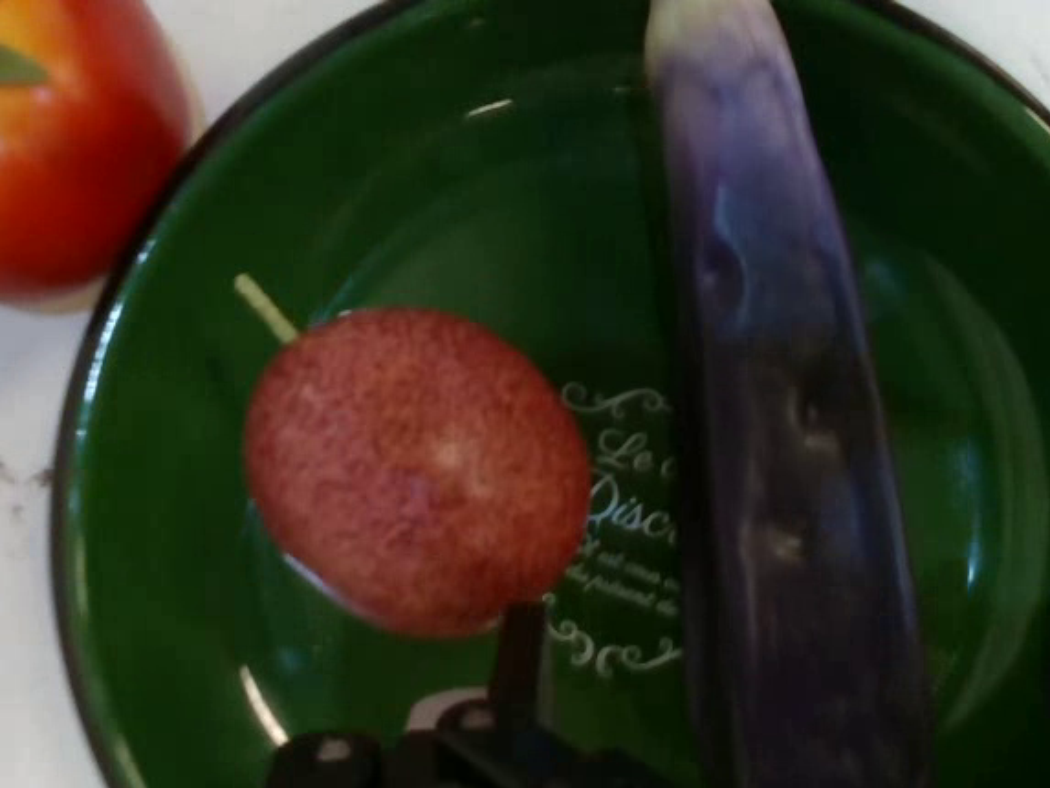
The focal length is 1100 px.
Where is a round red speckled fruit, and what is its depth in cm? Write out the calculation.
Pixel: (420, 470)
Edges: (281, 351), (557, 581)
Span in pixels = sqrt((557 - 281)**2 + (581 - 351)**2) = 359 px
Physical span ~ 6.6 cm
Distance = focal length * physical span / span in pixels = 1100 * 6.6 / 359 = 20.2 cm
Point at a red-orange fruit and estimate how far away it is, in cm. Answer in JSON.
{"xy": [74, 149], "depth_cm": 20.5}
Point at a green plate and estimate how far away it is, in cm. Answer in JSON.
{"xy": [202, 605], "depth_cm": 24.0}
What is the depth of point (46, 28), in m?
0.20
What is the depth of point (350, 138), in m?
0.23
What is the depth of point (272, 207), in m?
0.23
